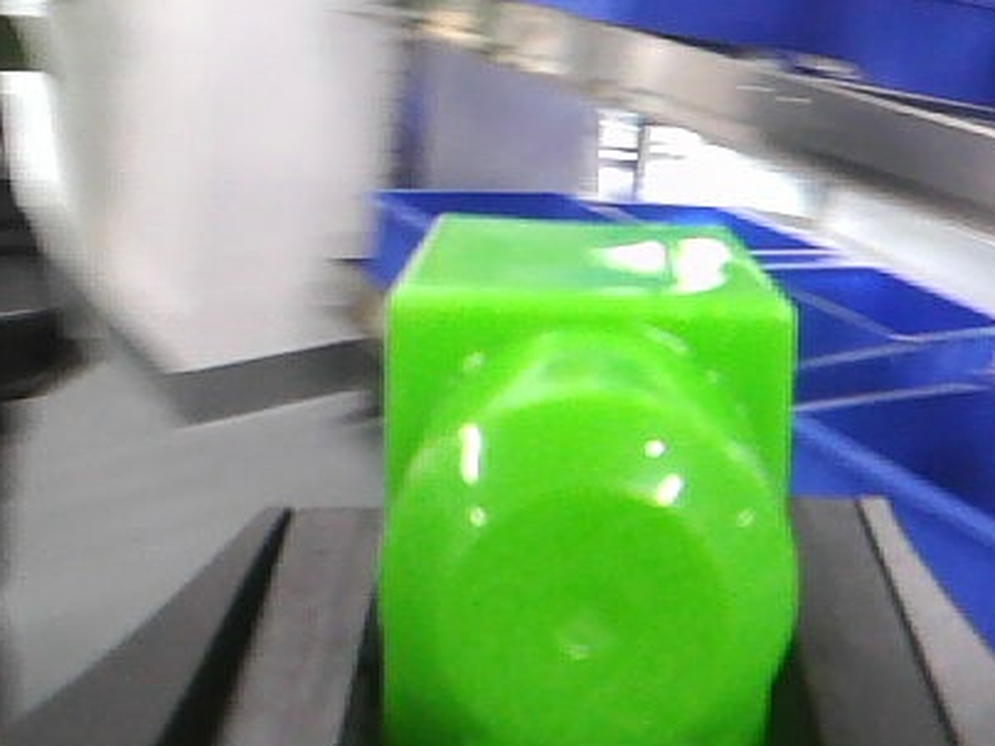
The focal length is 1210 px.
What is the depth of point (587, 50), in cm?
165.9
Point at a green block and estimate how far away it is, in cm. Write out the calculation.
Position in the image: (592, 567)
Edges: (385, 549), (791, 549)
Span in the image = 791 - 385 = 406 px
Actual span ~ 2.9 cm
Distance = focal length * actual span / span in the image = 1210 * 2.9 / 406 = 8.6 cm
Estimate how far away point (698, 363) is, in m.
0.096
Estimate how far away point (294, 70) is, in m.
2.159
